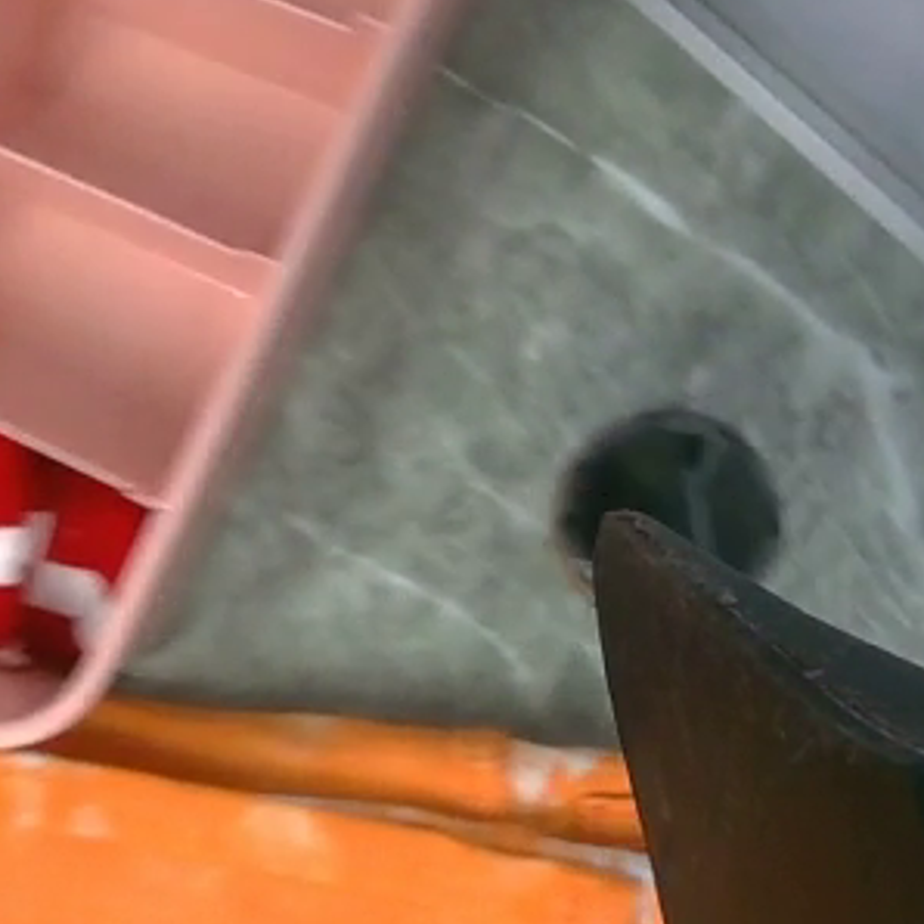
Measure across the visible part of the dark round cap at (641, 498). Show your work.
Physical span ≈ 4.0 cm
Edges: (556, 508), (772, 484)
Span in the image = √((772 - 556)² + (508 - 484)²) = 217 px
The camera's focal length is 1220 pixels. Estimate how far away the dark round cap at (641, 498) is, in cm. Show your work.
Distance from the camera = focal length · physical span / span in the image = 1220 · 4.0 / 217 = 22.5 cm
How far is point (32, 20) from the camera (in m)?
0.346
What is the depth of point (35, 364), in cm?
35.3
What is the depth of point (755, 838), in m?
0.094
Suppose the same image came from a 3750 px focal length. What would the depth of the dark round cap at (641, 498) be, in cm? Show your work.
Distance from the camera = focal length · physical span / span in the image = 3750 · 4.0 / 217 = 69.1 cm
